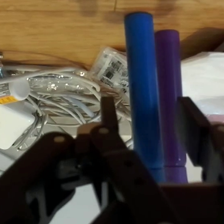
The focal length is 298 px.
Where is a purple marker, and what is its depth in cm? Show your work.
Pixel: (170, 94)
Edge pixels: (166, 29), (174, 167)
Size in the image = √((174 − 166)² + (167 − 29)²) = 138 px
Physical size ≈ 9.1 cm
Distance = focal length × physical size ÷ size in the image = 298 × 9.1 ÷ 138 = 19.7 cm
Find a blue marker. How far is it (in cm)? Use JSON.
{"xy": [141, 86], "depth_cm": 17.1}
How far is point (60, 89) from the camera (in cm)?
30.7
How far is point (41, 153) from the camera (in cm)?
10.8
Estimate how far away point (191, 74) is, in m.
0.239
